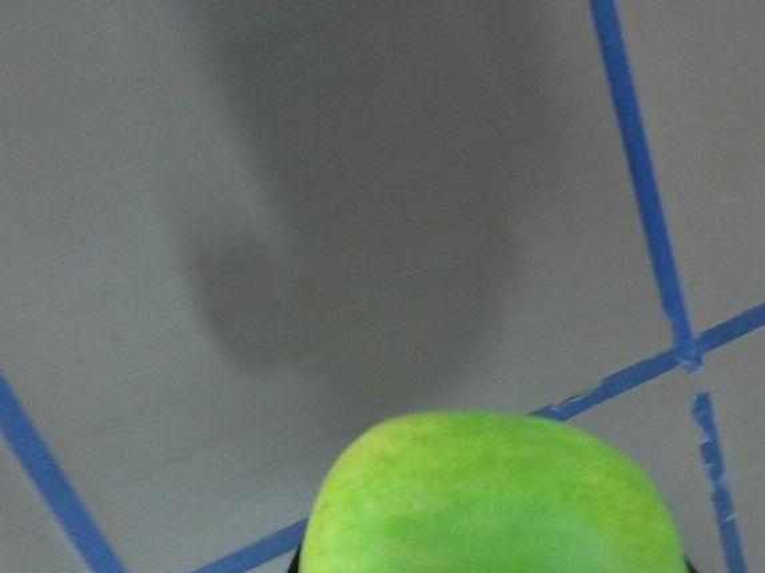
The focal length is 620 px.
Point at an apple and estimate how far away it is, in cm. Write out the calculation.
Location: (463, 526)
Opposite edges: (307, 526), (674, 526)
Size in pixels = 674 - 307 = 367 px
True size ≈ 8.8 cm
Depth = focal length * true size / size in pixels = 620 * 8.8 / 367 = 14.9 cm
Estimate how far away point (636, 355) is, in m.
0.28
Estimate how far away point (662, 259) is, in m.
0.27
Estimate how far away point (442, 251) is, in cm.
24.4
